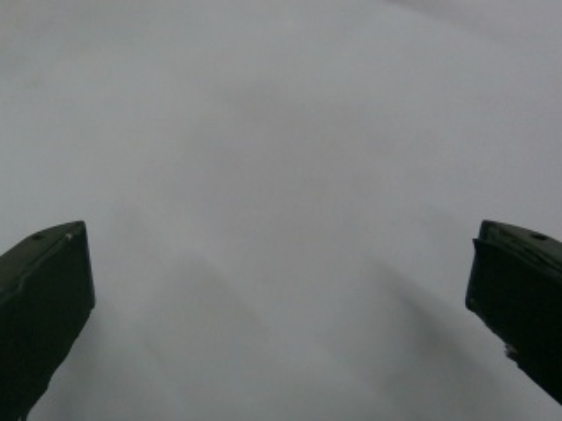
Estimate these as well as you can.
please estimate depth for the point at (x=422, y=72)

approximately 0.162 meters

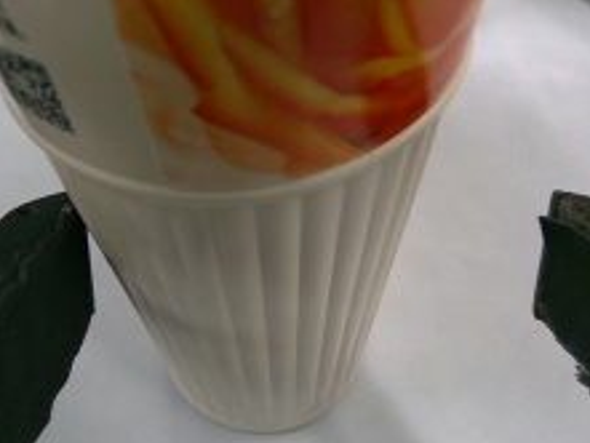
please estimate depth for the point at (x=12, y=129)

approximately 0.207 meters

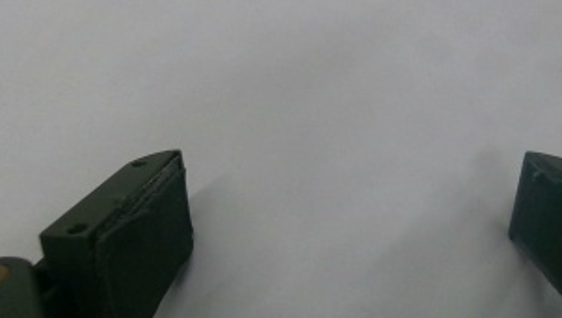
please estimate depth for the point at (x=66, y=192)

approximately 0.112 meters

